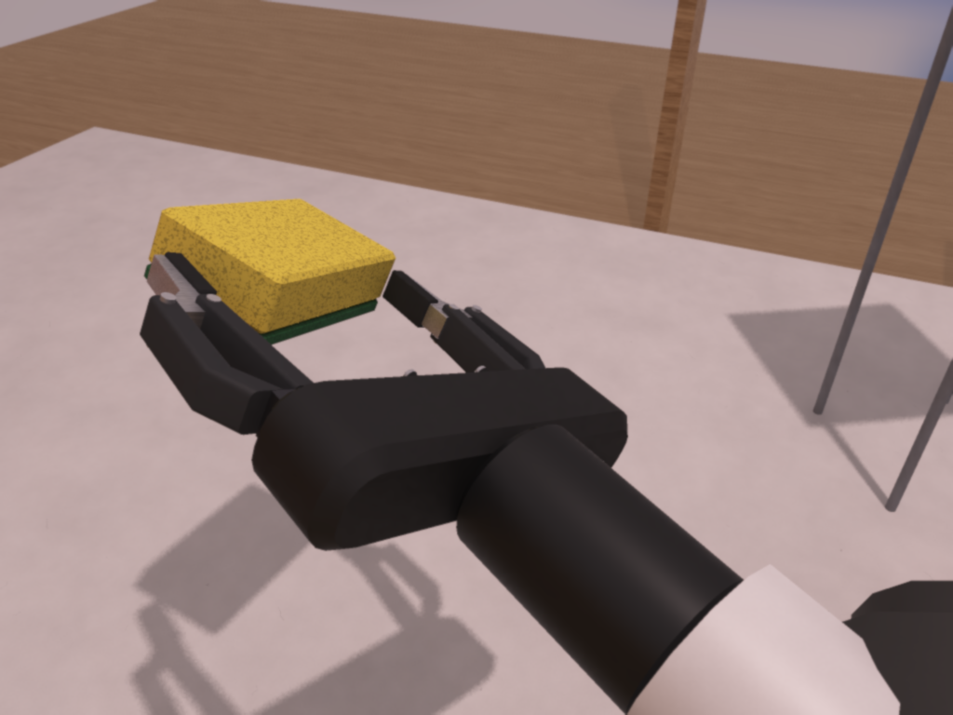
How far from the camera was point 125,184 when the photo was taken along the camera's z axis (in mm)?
964

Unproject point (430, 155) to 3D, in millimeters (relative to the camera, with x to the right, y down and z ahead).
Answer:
(-184, -810, 3179)

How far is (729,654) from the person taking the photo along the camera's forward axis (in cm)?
17.6

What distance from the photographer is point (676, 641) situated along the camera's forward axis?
0.615 feet

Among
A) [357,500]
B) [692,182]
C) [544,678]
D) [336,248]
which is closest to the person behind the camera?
[357,500]

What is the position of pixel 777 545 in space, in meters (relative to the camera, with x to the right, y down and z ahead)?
(0.198, 0.124, 0.524)

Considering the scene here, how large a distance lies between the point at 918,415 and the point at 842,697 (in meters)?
0.542

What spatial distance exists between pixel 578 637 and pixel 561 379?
0.348ft

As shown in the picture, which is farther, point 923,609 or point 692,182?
point 692,182

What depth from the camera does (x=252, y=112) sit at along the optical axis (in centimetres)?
354.9

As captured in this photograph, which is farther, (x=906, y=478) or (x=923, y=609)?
(x=906, y=478)

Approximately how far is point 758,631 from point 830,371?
48.1cm

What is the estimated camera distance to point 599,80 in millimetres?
4004

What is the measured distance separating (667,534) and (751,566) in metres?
0.339

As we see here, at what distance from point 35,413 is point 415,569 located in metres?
0.338

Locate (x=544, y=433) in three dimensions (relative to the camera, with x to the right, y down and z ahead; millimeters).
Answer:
(20, 22, 230)

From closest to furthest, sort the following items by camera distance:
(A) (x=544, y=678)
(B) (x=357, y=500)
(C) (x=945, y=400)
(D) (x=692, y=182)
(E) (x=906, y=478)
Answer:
(B) (x=357, y=500) < (A) (x=544, y=678) < (C) (x=945, y=400) < (E) (x=906, y=478) < (D) (x=692, y=182)

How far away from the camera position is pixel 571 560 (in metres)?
0.204

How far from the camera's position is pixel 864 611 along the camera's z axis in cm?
35.4

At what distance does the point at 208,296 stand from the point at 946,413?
23.82 inches

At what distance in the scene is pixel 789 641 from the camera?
177 millimetres

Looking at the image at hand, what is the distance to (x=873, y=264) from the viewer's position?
55.3cm
